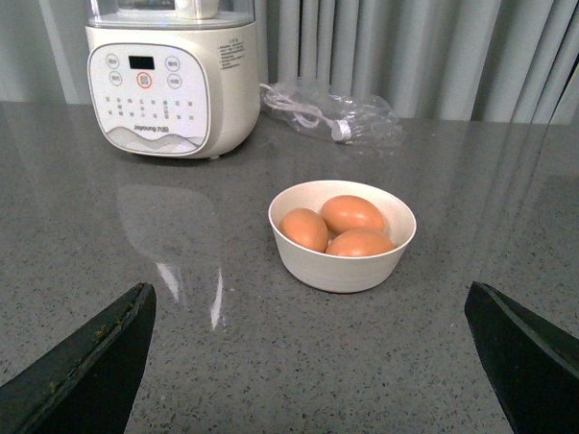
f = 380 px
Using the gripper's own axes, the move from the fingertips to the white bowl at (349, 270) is 4.6 cm to the right, 10.6 cm down and 13.9 cm forward.
